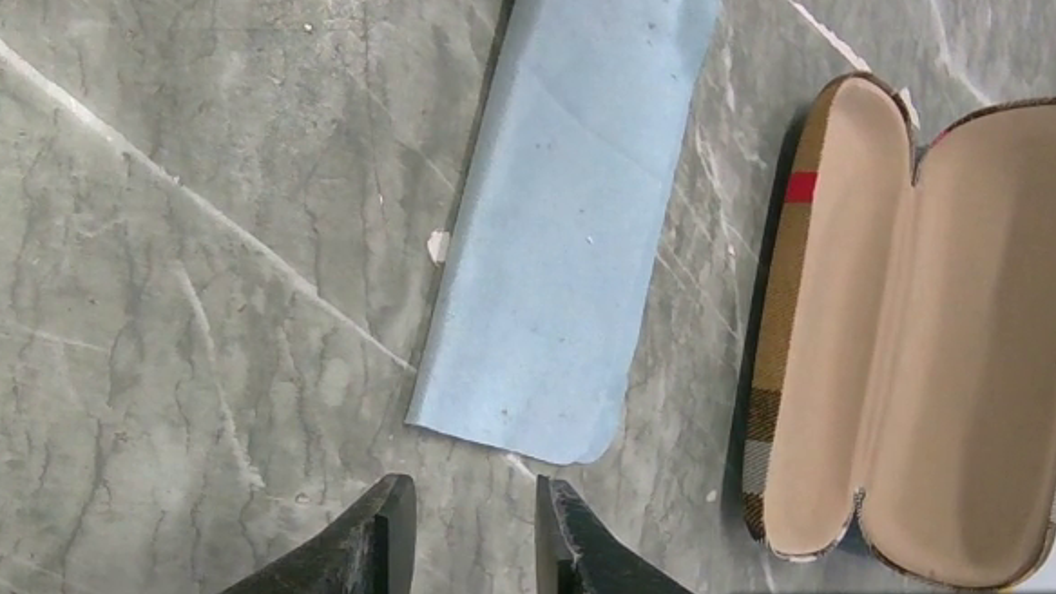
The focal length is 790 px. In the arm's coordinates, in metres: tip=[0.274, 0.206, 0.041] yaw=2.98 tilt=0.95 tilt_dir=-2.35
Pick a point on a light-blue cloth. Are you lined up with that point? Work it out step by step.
Light-blue cloth: at (567, 187)
Spot straight below the gripper: (379, 467)
Error right in the picture ≈ 0.054 m
Error up in the picture ≈ 0.065 m
Picture right, in the arm's axes = (cos(yaw), sin(yaw)) = (cos(2.98), sin(2.98)) = (-0.987, 0.161)
Picture up, in the arm's axes = (-sin(yaw), cos(yaw)) = (-0.161, -0.987)
Move = error right × picture right + error up × picture up = 0.054 × (-0.987, 0.161) + 0.065 × (-0.161, -0.987) = (-0.064, -0.055) m
New position = tip + move = (0.274, 0.206) + (-0.064, -0.055) = (0.210, 0.151) m
Distance to move = √((-0.064)² + (-0.055)²) = 0.084 m
Lined up (within 0.02 m)? 0.084 ≥ 0.02, so no
